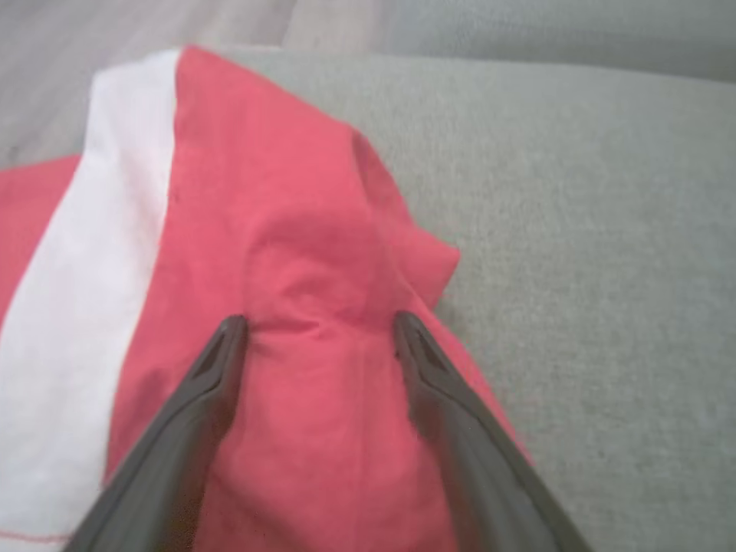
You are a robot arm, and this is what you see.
In this photo, of the surface at (608,129) and the surface at (52,40), the one closer to the camera is the surface at (608,129).
Of the surface at (650,39) and the surface at (458,150), the more distant from the viewpoint is the surface at (650,39).
The camera sees the surface at (695,204) at a depth of 6 inches.
As the crow flies, the surface at (608,129) to the surface at (52,40) is 54 inches.
